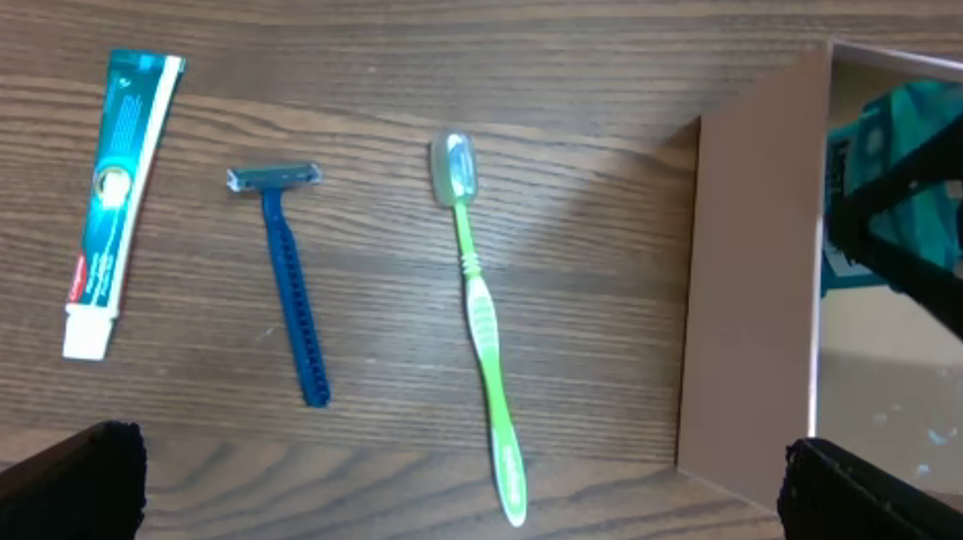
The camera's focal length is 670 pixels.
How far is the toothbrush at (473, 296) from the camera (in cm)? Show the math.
True span ≈ 18.5 cm
Edge pixels: (447, 132), (510, 522)
Apparent span = √((510 - 447)² + (522 - 132)²) = 395 px
Depth = focal length · true span / apparent span = 670 · 18.5 / 395 = 31.4 cm
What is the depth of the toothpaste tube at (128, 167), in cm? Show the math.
True span ≈ 14.2 cm
Edge pixels: (95, 358), (148, 54)
Apparent span = √((148 - 95)² + (358 - 54)²) = 309 px
Depth = focal length · true span / apparent span = 670 · 14.2 / 309 = 30.8 cm
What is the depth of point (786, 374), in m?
0.26
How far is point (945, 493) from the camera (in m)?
0.35
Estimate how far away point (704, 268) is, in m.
0.33
